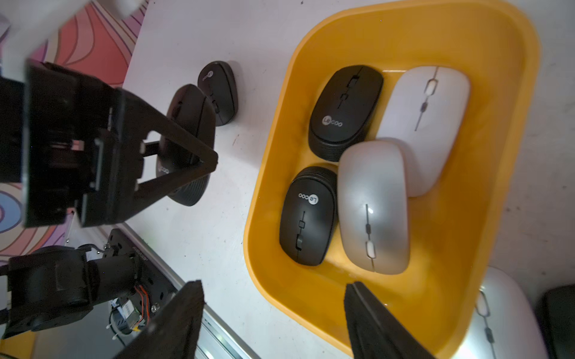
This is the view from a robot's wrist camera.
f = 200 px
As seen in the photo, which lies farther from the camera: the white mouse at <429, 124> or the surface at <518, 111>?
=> white mouse at <429, 124>
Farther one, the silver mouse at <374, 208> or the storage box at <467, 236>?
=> silver mouse
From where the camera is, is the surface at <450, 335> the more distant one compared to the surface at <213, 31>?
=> no
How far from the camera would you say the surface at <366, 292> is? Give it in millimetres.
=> 82
